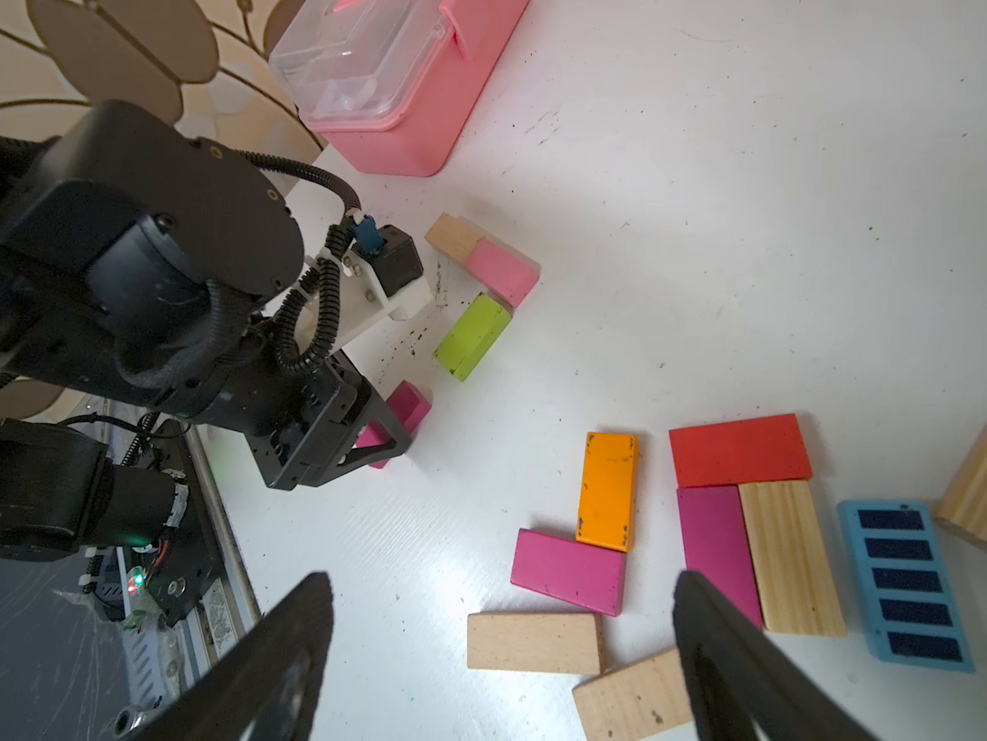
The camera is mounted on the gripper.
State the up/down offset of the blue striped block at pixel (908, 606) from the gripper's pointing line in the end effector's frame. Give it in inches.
Down 2.7 inches.
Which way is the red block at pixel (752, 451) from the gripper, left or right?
Right.
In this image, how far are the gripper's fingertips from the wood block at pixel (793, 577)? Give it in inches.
6.5 inches.
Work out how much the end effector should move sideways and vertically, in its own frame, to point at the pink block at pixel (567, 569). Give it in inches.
Right 1.6 inches, then down 4.2 inches.
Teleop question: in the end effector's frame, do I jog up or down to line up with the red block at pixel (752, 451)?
Down.
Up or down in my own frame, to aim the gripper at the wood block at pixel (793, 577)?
Down.
